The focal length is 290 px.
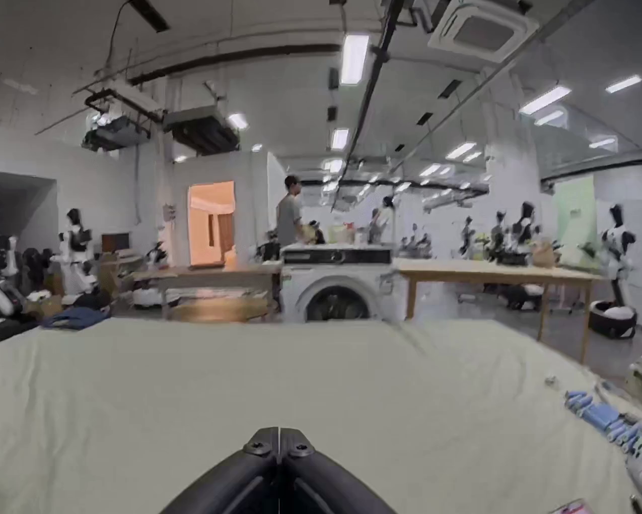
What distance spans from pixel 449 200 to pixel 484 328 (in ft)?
24.60

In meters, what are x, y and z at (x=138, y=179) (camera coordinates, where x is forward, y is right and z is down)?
(5.380, -3.925, -1.891)

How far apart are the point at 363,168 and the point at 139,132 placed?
6060mm

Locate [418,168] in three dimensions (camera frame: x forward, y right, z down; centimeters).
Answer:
(824.3, 295.5, -272.3)

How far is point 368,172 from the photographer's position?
27.651 ft

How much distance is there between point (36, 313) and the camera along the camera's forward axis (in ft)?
6.14

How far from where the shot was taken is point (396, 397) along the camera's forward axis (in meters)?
0.50

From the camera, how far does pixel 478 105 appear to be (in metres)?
6.07

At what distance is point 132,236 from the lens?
211.27 inches

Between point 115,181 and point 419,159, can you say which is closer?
point 115,181

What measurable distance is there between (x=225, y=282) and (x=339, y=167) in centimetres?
763.0

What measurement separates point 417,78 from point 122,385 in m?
8.11

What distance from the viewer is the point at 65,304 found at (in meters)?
2.61

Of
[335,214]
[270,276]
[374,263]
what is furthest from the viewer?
[335,214]

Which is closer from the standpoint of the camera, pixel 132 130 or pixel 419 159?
pixel 132 130

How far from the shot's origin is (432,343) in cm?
78.3

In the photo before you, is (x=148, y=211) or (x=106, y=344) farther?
(x=148, y=211)

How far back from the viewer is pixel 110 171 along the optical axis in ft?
15.86

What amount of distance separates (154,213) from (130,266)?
1661 millimetres

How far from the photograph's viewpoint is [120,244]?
182.57 inches

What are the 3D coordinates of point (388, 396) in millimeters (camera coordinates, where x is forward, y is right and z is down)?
(499, 139, 262)

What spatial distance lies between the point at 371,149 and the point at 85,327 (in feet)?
28.89

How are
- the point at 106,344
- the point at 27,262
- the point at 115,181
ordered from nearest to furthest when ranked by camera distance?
the point at 106,344 < the point at 27,262 < the point at 115,181
